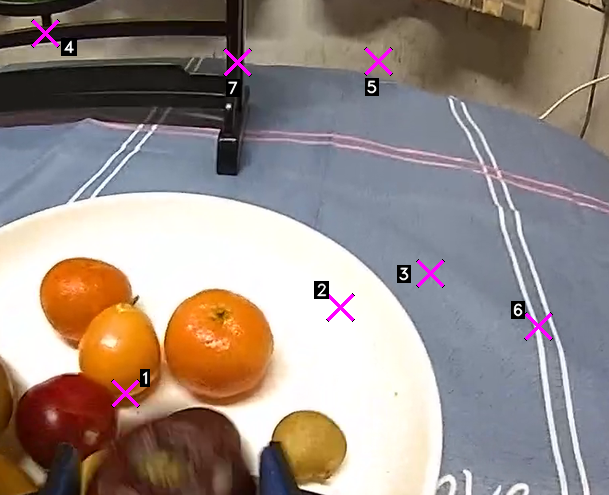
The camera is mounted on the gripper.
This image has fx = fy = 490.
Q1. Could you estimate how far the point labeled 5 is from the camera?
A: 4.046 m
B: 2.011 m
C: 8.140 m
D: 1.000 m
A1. D

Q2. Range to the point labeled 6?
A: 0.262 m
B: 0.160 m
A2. A

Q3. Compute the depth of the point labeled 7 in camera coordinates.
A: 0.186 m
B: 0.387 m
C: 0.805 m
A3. B

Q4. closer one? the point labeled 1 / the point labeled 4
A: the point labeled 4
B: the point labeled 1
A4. B

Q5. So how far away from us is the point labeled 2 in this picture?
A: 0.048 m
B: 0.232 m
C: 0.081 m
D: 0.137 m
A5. B

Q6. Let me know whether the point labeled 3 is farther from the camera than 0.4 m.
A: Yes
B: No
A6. B

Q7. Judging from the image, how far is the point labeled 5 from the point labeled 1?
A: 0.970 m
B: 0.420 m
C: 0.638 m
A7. A

